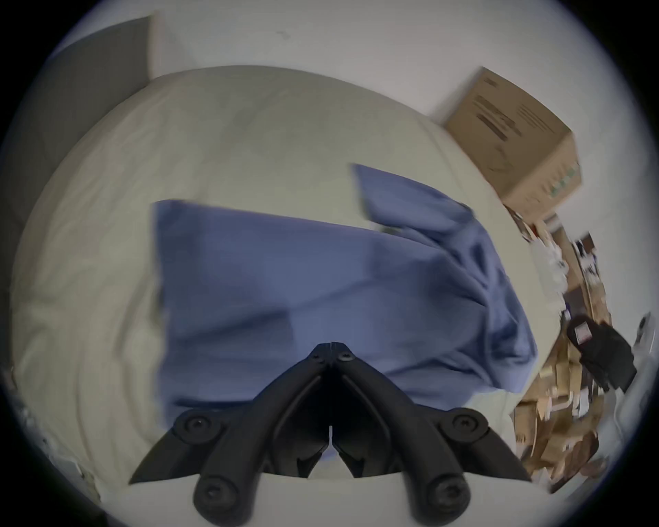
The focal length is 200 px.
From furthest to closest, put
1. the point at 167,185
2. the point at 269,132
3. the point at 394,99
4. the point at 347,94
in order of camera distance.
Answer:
the point at 394,99, the point at 347,94, the point at 269,132, the point at 167,185

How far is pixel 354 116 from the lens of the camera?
1.166 feet

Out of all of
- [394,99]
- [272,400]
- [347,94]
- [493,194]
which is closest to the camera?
[272,400]

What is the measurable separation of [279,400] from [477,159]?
110.5 centimetres

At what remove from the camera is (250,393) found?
116 millimetres

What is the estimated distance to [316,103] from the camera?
0.337m

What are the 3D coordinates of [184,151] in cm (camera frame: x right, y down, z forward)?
(-19.3, -15.0, 18.2)

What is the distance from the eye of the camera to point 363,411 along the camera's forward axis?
0.205 feet

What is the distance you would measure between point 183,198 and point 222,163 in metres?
0.068

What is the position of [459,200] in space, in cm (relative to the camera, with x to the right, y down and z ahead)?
(27.6, -13.7, 34.2)

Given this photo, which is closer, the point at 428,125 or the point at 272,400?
the point at 272,400

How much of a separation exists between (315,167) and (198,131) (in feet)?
0.643

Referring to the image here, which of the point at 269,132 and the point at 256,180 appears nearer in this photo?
the point at 256,180

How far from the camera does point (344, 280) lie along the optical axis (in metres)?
0.177

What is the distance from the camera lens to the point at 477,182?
48.1cm

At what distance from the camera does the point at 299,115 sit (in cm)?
28.8

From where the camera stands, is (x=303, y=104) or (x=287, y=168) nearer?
(x=287, y=168)

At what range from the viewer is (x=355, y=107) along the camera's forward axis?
15.42 inches

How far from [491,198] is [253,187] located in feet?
2.283

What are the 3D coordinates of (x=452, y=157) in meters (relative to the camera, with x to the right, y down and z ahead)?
(0.389, -0.341, 0.481)

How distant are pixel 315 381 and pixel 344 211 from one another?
0.591ft

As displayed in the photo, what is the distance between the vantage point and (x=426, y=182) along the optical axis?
318 mm

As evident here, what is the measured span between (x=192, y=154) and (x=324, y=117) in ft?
0.831
